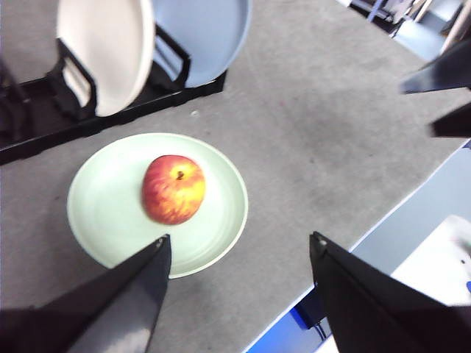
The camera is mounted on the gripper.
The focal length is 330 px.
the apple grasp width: 7 centimeters.
